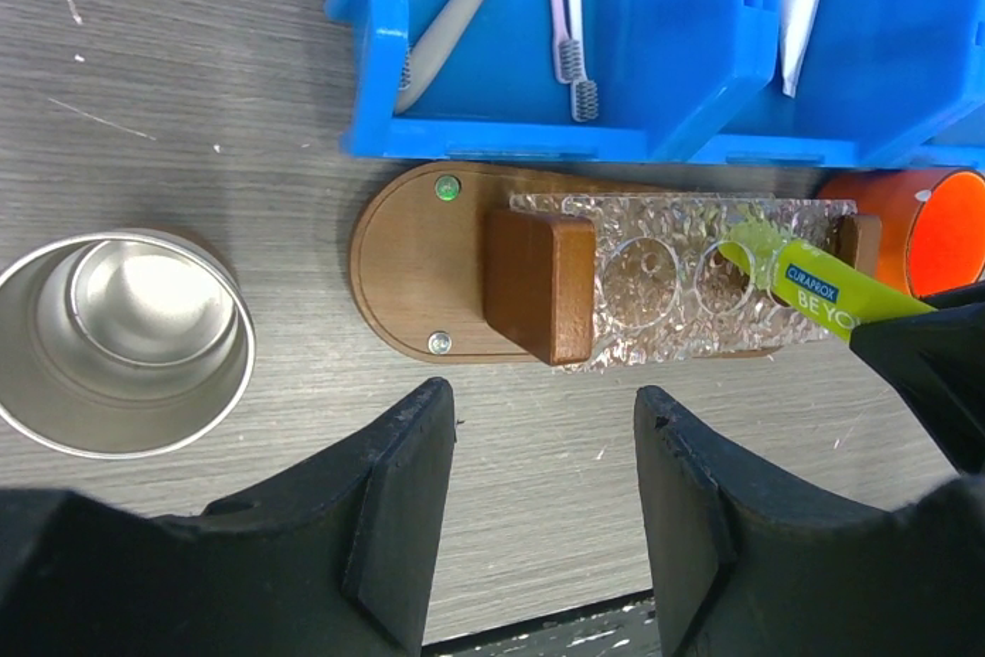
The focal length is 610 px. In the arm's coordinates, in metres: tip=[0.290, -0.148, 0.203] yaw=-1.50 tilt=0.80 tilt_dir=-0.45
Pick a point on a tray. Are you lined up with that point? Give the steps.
Tray: at (406, 254)
Where the gripper would land if it went straight down: (390, 297)
Error right in the image ≈ 0.008 m
Error up in the image ≈ 0.020 m
Image right, in the arm's axes = (cos(yaw), sin(yaw)) = (cos(-1.50), sin(-1.50)) = (0.071, -0.997)
Image up, in the arm's axes = (-sin(yaw), cos(yaw)) = (0.997, 0.071)
Move = error right · image right + error up · image up = 0.008 · (0.071, -0.997) + 0.020 · (0.997, 0.071) = (0.021, -0.007) m
Target = tip + move = (0.290, -0.148) + (0.021, -0.007) = (0.311, -0.155) m
Length of the move = √(0.021² + (-0.007)²) = 0.022 m
Lined up (within 0.02 m)? 0.022 ≥ 0.02, so no
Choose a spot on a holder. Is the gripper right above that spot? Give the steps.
Holder: at (680, 333)
Where the gripper would land if it went straight down: (390, 297)
Error right in the image ≈ 0.120 m
Error up in the image ≈ -0.017 m
Image right, in the arm's axes = (cos(yaw), sin(yaw)) = (cos(-1.50), sin(-1.50)) = (0.071, -0.997)
Image up, in the arm's axes = (-sin(yaw), cos(yaw)) = (0.997, 0.071)
Move = error right · image right + error up · image up = 0.120 · (0.071, -0.997) + (-0.017) · (0.997, 0.071) = (-0.008, -0.121) m
Target = tip + move = (0.290, -0.148) + (-0.008, -0.121) = (0.282, -0.269) m
Length of the move = √((-0.008)² + (-0.121)²) = 0.121 m
Lined up (within 0.02 m)? 0.121 ≥ 0.02, so no
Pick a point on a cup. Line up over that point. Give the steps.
Cup: at (108, 346)
Where the gripper would land if it went straight down: (390, 297)
Error right in the image ≈ -0.116 m
Error up in the image ≈ -0.015 m
Image right, in the arm's axes = (cos(yaw), sin(yaw)) = (cos(-1.50), sin(-1.50)) = (0.071, -0.997)
Image up, in the arm's axes = (-sin(yaw), cos(yaw)) = (0.997, 0.071)
Move = error right · image right + error up · image up = -0.116 · (0.071, -0.997) + (-0.015) · (0.997, 0.071) = (-0.023, 0.115) m
Target = tip + move = (0.290, -0.148) + (-0.023, 0.115) = (0.267, -0.033) m
Length of the move = √((-0.023)² + 0.115²) = 0.117 m
Lined up before moving (within 0.02 m)? 0.117 ≥ 0.02, so no
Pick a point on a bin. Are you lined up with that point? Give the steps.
Bin: at (689, 63)
Where the gripper would land if it went straight down: (390, 297)
Error right in the image ≈ 0.118 m
Error up in the image ≈ 0.104 m
Image right, in the arm's axes = (cos(yaw), sin(yaw)) = (cos(-1.50), sin(-1.50)) = (0.071, -0.997)
Image up, in the arm's axes = (-sin(yaw), cos(yaw)) = (0.997, 0.071)
Move = error right · image right + error up · image up = 0.118 · (0.071, -0.997) + 0.104 · (0.997, 0.071) = (0.112, -0.110) m
Target = tip + move = (0.290, -0.148) + (0.112, -0.110) = (0.402, -0.258) m
Length of the move = √(0.112² + (-0.110)²) = 0.157 m
Lined up (within 0.02 m)? 0.157 ≥ 0.02, so no
